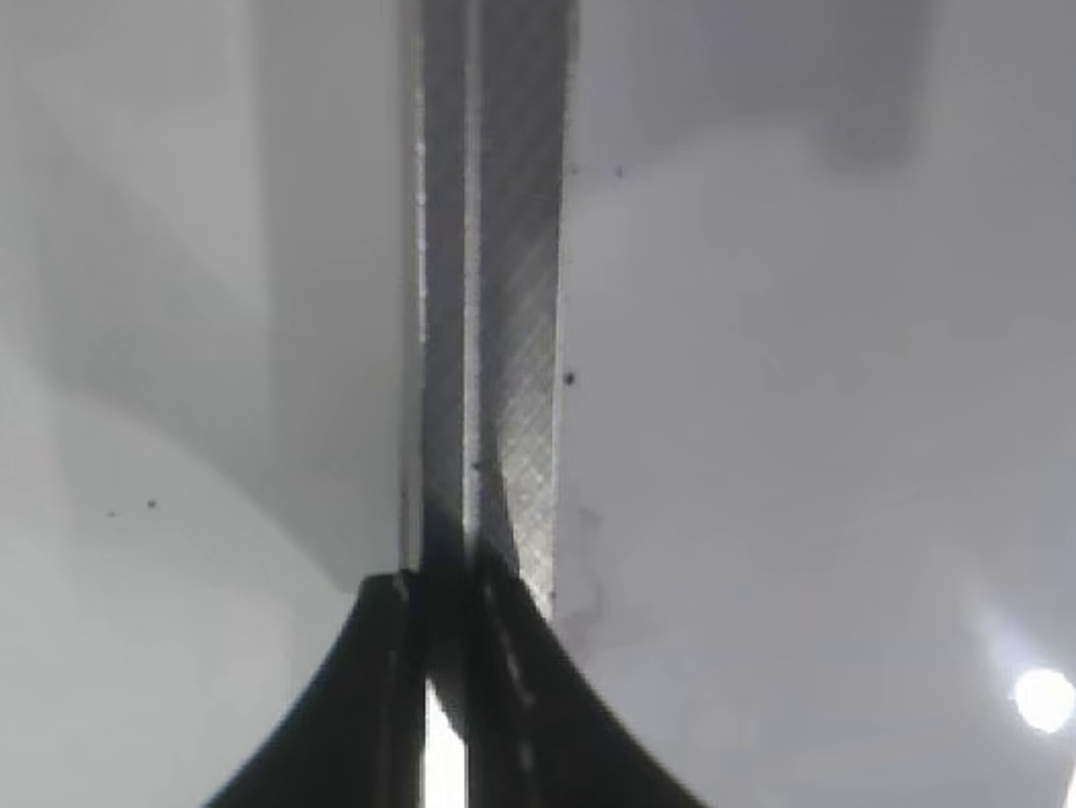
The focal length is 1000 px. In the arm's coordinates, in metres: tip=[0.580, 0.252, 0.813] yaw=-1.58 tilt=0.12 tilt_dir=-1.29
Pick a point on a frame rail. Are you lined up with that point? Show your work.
Frame rail: pixel (491, 238)
Spot straight below the gripper: (431, 606)
Gap right in the image: about 0.006 m
Gap up in the image: about 0.051 m
Image right, in the arm's axes = (cos(yaw), sin(yaw)) = (cos(-1.58), sin(-1.58)) = (-0.009, -1.000)
Image up, in the arm's axes = (-sin(yaw), cos(yaw)) = (1.000, -0.009)
Move = gap right * image right + gap up * image up = 0.006 * (-0.009, -1.000) + 0.051 * (1.000, -0.009) = (0.051, -0.006) m
New position = tip + move = (0.580, 0.252) + (0.051, -0.006) = (0.631, 0.246) m
Length of the move = sqrt(0.051^2 + (-0.006)^2) = 0.051 m
Lined up (within 0.02 m)? 0.051 >= 0.02, so no
